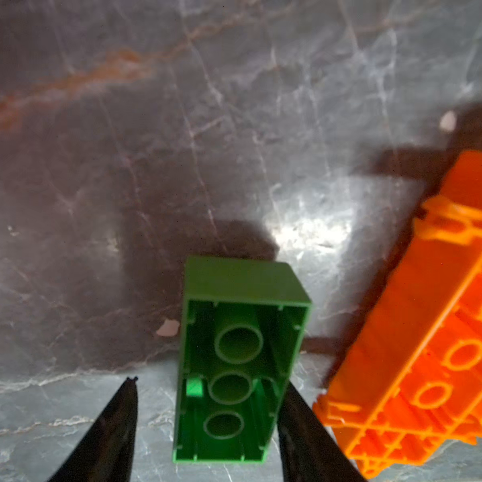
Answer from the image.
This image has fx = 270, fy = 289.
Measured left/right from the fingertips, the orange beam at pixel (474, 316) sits 7 cm to the right.
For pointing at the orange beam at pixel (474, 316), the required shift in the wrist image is up.
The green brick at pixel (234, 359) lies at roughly 7 cm from the camera.
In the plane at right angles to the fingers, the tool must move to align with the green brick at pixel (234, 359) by 1 cm to the right and 3 cm up.
